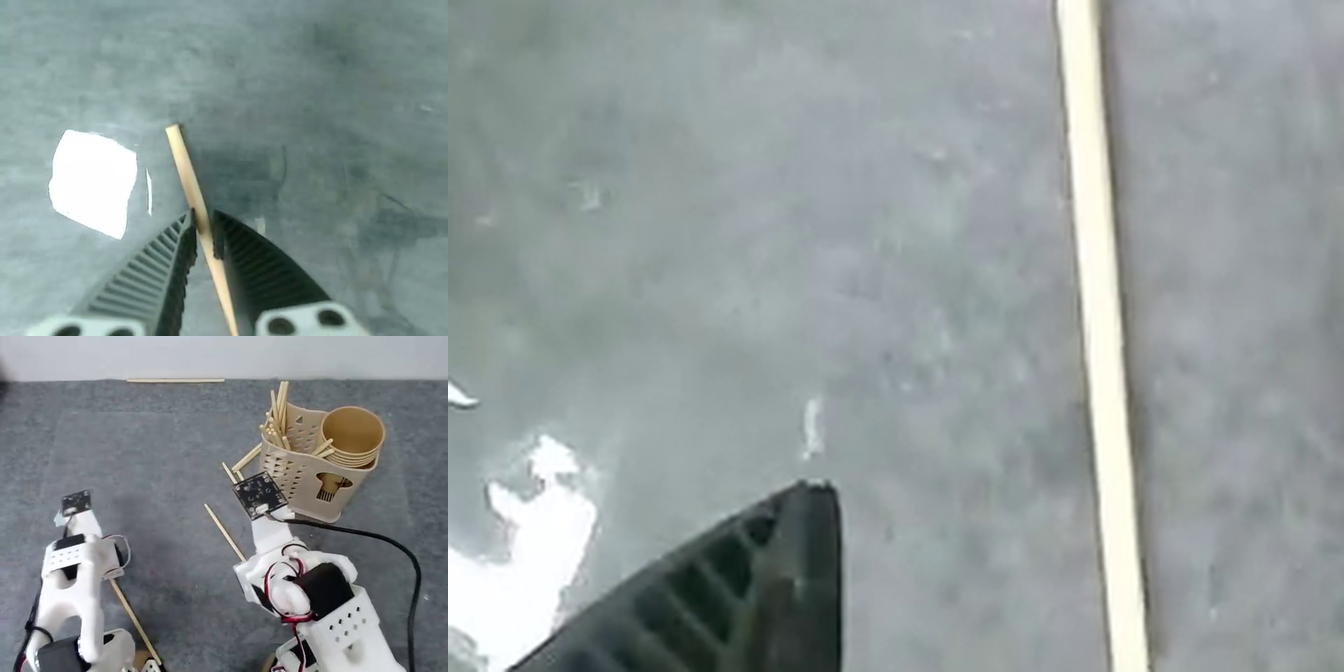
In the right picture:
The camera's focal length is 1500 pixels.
Along the camera's viewing axis, the loose chopstick @ x=1079, y=94 is 243 millimetres out.
Between pixel x=739, y=490 and the loose chopstick @ x=1079, y=94, the distance is 86 millimetres.
The scene depth at pixel x=1331, y=368 is 241 millimetres.
The camera is separated from pixel x=1205, y=108 by 243 millimetres.
The vector from pixel x=1075, y=573 to pixel x=885, y=360 has a length of 47 millimetres.
As the crow flies, pixel x=1142, y=530 to pixel x=879, y=297 is 58 millimetres.
The depth of pixel x=739, y=490 is 251 millimetres.
